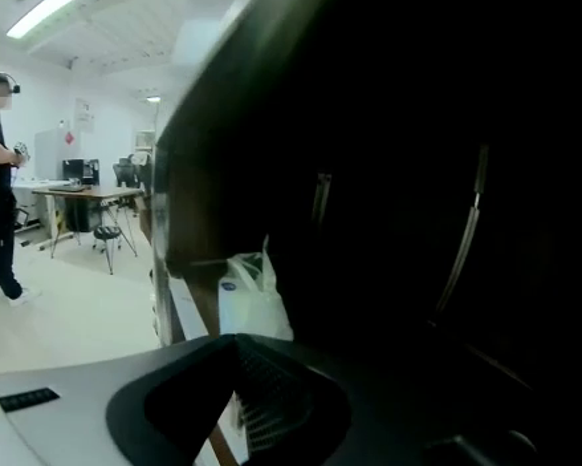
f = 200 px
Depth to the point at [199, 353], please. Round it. 7 centimeters
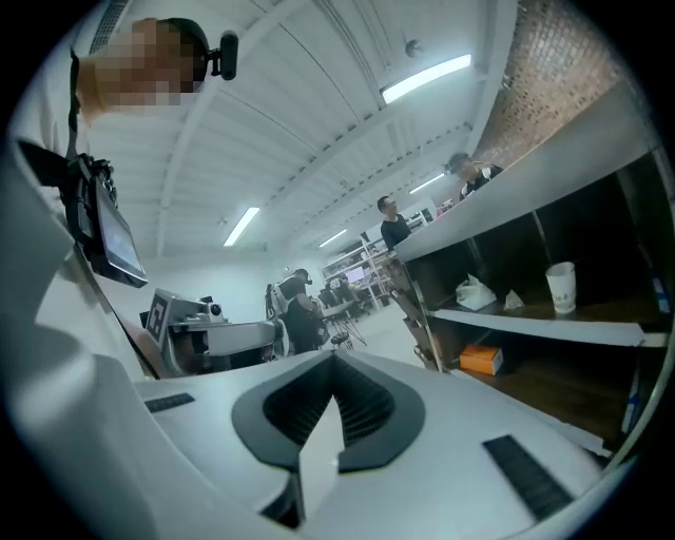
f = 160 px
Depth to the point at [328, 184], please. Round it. 273 centimeters
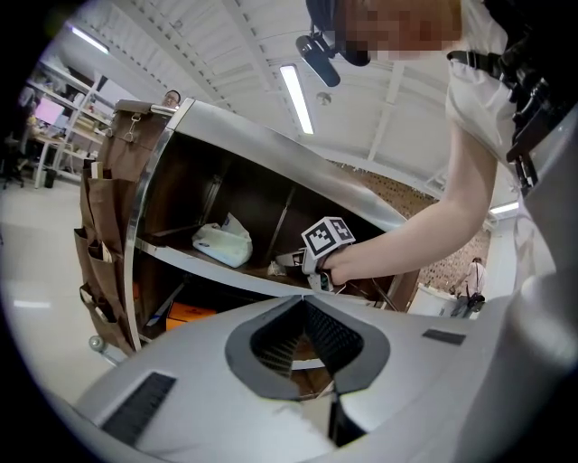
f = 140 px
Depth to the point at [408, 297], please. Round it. 50 centimeters
